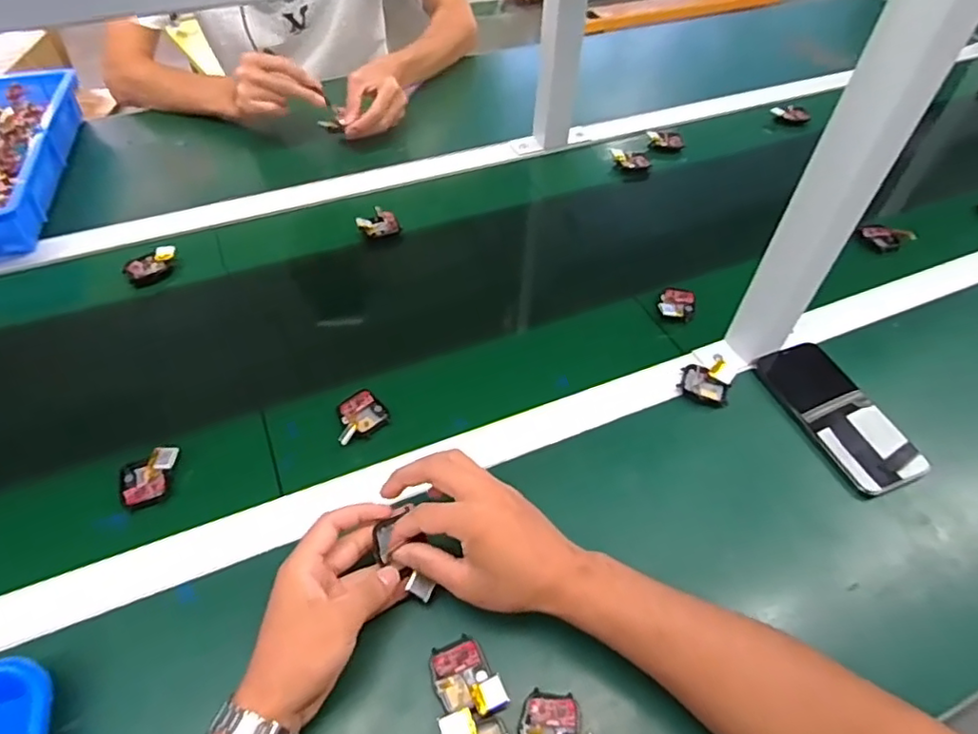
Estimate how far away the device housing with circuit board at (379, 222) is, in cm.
73.1
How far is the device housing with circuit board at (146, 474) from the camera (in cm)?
50.5
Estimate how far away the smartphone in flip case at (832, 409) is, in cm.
56.3
